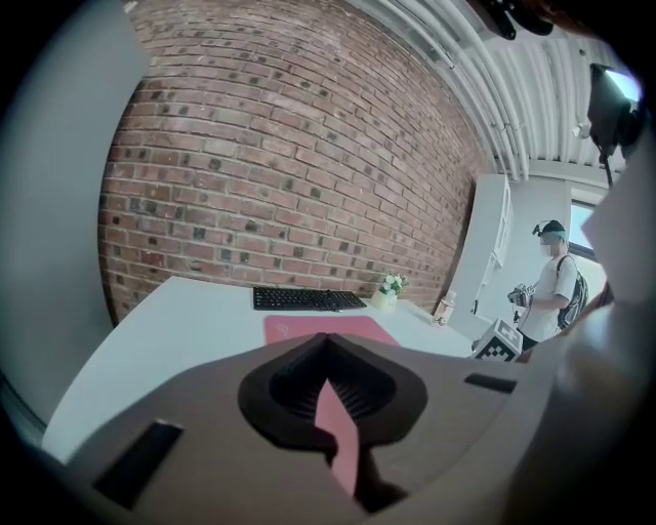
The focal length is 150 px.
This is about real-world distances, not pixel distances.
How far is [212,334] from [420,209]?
107.6 centimetres

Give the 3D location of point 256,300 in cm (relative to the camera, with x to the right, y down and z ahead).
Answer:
(-21.3, 12.7, 44.7)

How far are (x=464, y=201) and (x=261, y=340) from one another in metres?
1.681

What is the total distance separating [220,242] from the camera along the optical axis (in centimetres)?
47.2

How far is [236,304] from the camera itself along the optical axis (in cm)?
42.4

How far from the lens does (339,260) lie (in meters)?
0.682

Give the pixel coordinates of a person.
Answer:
(547, 291)

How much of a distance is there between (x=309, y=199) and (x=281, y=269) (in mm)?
286

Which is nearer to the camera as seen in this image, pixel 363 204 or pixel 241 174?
pixel 241 174

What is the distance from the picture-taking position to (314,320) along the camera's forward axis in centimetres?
46.5

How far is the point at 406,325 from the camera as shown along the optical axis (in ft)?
1.889

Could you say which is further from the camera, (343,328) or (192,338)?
(343,328)

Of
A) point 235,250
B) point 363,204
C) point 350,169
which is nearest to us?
point 235,250

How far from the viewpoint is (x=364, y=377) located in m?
0.068

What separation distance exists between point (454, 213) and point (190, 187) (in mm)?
1587

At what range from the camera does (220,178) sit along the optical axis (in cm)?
41.4

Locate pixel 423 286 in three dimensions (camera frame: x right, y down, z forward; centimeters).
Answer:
(74.4, 20.4, 105.3)

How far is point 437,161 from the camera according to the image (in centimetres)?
76.7
